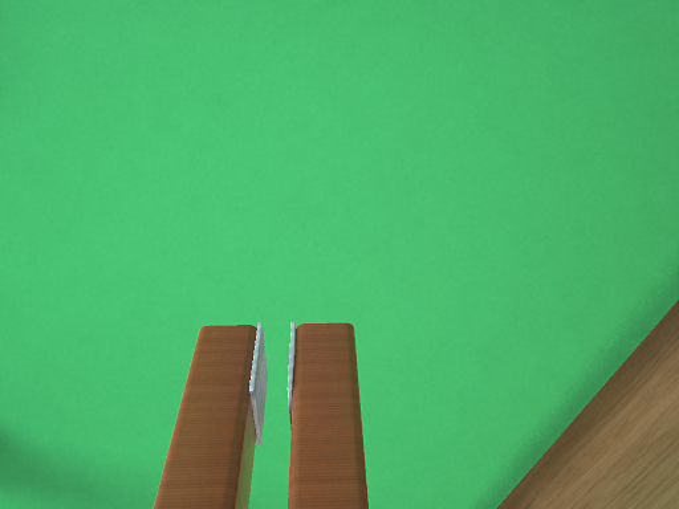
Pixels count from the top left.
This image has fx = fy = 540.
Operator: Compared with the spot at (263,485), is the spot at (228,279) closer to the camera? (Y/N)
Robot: Y
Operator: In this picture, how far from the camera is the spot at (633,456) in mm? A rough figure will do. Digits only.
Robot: 432
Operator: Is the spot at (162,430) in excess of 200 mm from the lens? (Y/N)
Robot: Y
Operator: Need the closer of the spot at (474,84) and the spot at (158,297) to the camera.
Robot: spot at (474,84)
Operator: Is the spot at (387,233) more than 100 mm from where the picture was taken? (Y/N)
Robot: Y
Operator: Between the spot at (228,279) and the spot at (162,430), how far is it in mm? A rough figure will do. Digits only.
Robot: 145
